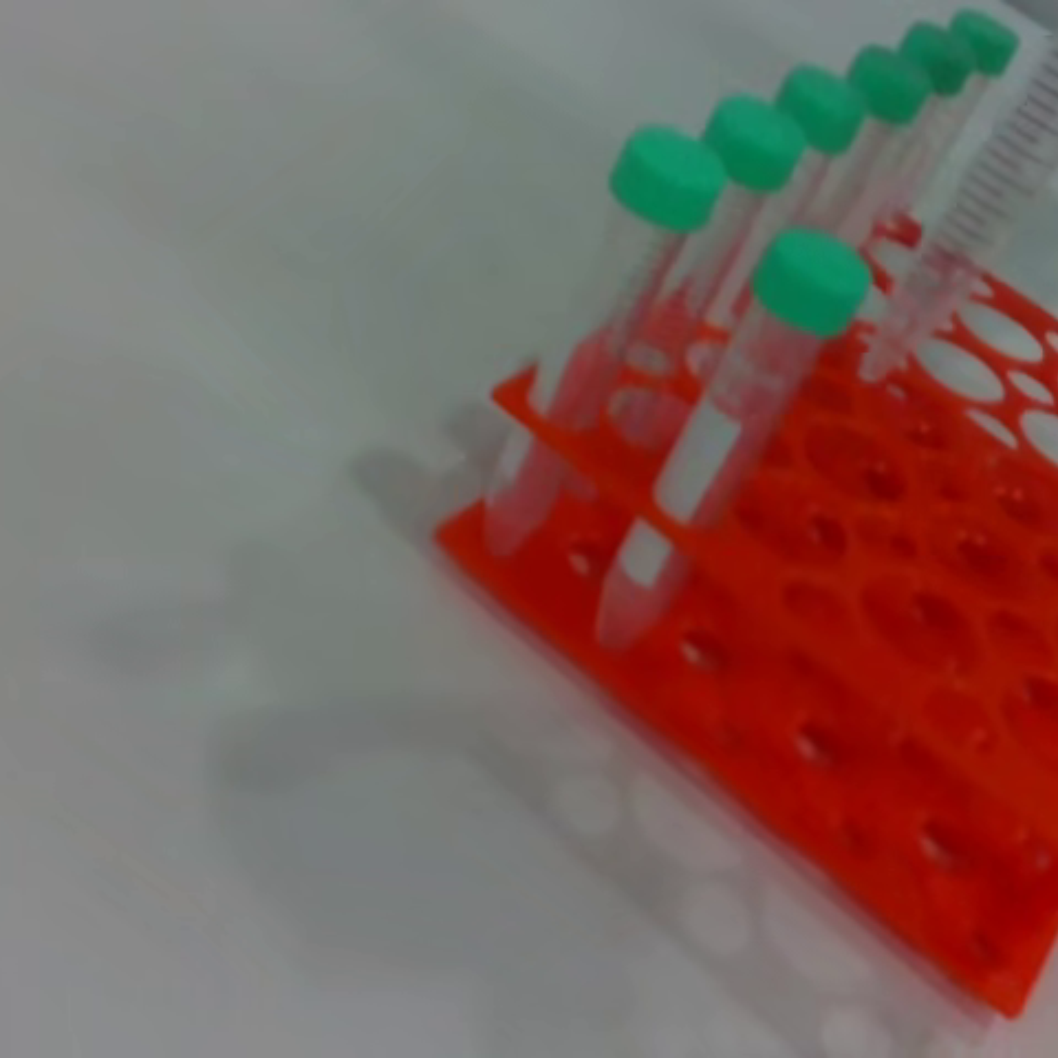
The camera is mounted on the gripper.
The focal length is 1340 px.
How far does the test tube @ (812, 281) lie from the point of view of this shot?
It's about 9.3 in away.
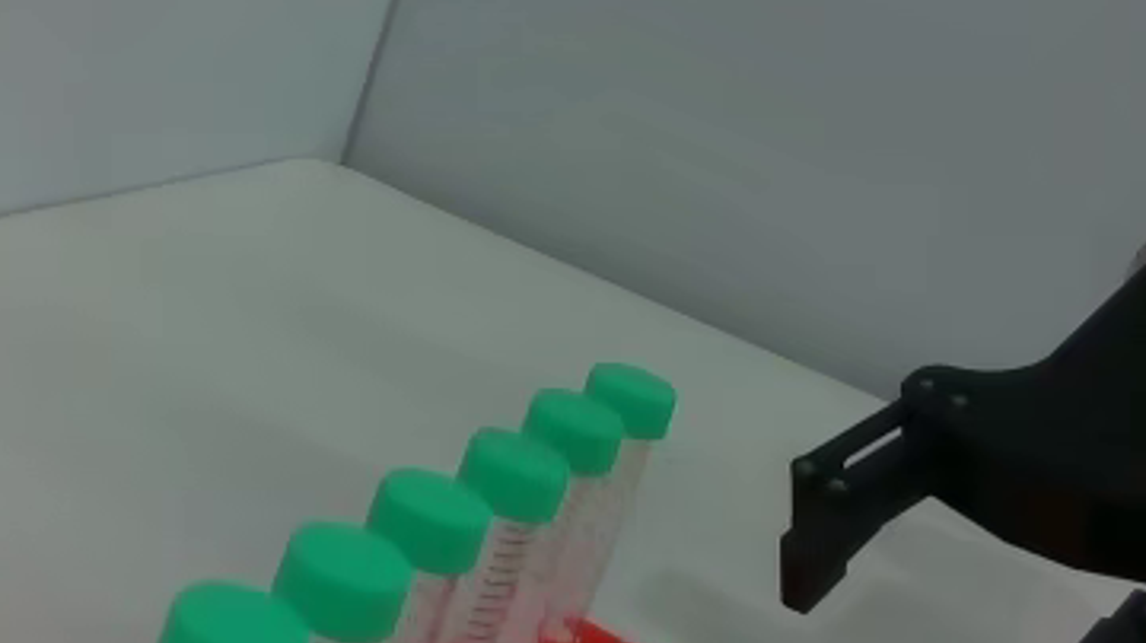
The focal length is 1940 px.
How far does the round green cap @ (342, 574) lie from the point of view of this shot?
It's about 11.8 in away.
